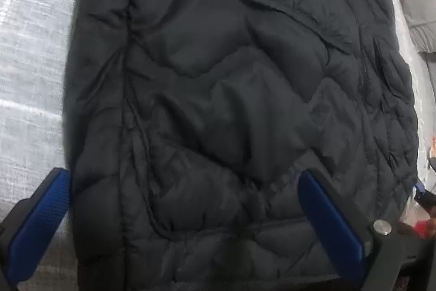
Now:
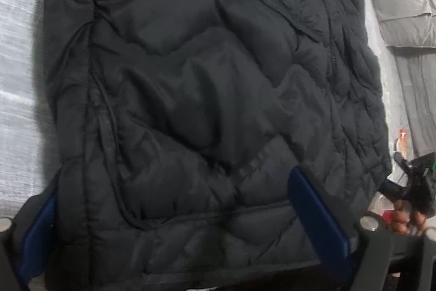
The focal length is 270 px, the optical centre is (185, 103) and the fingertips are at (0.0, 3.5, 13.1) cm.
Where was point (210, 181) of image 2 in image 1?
[241, 196]
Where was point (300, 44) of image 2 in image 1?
[331, 58]
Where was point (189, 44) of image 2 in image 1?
[219, 66]
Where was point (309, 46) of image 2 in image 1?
[340, 58]
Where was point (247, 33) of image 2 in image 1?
[277, 51]
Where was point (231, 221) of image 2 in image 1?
[261, 234]
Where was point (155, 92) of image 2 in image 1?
[186, 114]
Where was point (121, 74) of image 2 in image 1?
[153, 99]
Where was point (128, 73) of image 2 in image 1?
[160, 97]
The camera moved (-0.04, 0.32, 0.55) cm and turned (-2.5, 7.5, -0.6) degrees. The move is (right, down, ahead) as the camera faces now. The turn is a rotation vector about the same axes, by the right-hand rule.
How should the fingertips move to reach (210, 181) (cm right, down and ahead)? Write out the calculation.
Match in image 1: (241, 196)
Lens distortion: small
With the camera's turn undone = (241, 196) rotated by (2.5, -7.5, 0.6) degrees = (204, 182)
Shift in x = 204 - 210 = -6 px, too small to triangulate
Depth ~ 12.9 cm
Right of the camera = (x - centre x) * depth / focal length = (210 - 185) * 12.9 / 270 = 1.2 cm
Down from the camera = (y - centre y) * depth / focal length = (181 - 103) * 12.9 / 270 = 3.7 cm
Offset = (right, down, depth) - fingertips = (1.2, 3.7, 12.9) - (0.0, 3.5, 13.1) = (1.2, 0.2, -0.2) cm
Between the fingers? yes
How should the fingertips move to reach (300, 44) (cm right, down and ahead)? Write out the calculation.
Match in image 1: (331, 58)
Lens distortion: too large to triangulate
Depth ~ 19.6 cm
Right of the camera ~ 9.1 cm
Down from the camera ~ -4.6 cm
Offset = (right, down, depth) - fingertips = (9.1, -4.6, 19.6) - (0.0, 3.5, 13.1) = (9.1, -8.1, 6.5) cm
Between the fingers? no
